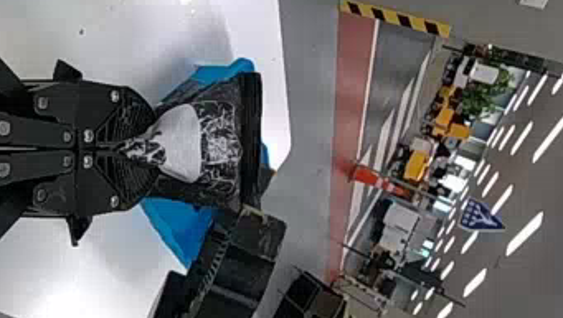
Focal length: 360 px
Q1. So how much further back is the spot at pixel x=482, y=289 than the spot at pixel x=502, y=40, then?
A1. 350 cm

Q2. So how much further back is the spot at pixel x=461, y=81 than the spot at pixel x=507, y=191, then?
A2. 253 cm

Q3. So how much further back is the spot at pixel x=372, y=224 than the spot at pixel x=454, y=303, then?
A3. 152 cm

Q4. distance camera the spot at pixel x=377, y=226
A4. 784 cm

